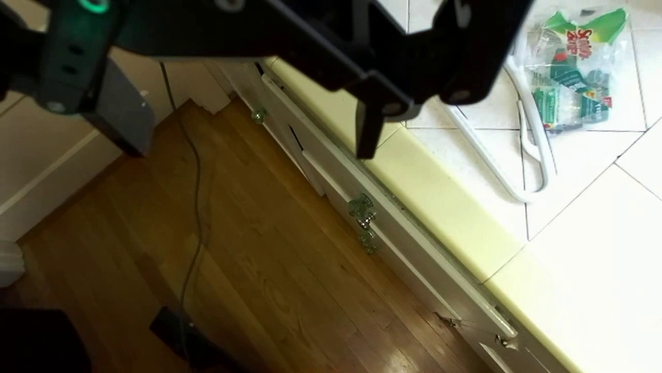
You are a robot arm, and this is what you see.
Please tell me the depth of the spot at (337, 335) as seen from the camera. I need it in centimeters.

109cm, roughly.

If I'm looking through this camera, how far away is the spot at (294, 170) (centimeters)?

Its depth is about 125cm.

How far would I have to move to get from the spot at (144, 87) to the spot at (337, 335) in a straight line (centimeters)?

My estimate is 95cm.

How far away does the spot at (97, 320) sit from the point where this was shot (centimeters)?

119cm, roughly.

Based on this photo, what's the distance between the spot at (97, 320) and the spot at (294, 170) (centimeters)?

Roughly 77cm in a straight line.

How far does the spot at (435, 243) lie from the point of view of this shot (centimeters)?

Roughly 35cm.

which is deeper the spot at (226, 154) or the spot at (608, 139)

The farther one is the spot at (226, 154).

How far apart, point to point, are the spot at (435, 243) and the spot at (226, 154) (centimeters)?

Straight line: 106cm.

